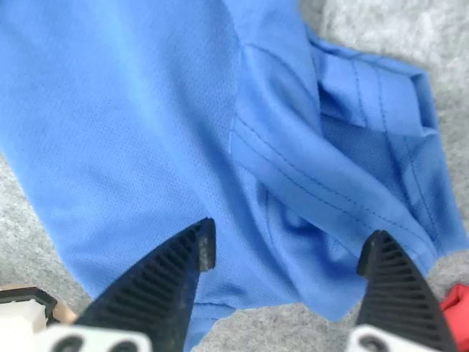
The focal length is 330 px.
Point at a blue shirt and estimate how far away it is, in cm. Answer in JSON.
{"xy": [147, 132], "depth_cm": 14.7}
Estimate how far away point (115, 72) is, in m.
0.14
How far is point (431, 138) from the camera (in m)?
0.13
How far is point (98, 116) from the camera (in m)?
0.15
